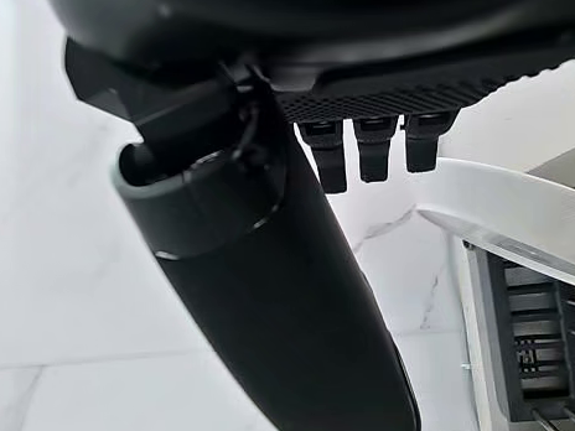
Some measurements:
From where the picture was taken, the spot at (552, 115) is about 22.8 cm away.
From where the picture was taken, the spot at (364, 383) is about 6.8 cm away.
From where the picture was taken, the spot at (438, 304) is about 52.1 cm away.
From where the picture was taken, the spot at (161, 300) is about 60.4 cm away.
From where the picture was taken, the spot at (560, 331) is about 33.5 cm away.
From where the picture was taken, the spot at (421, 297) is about 52.7 cm away.
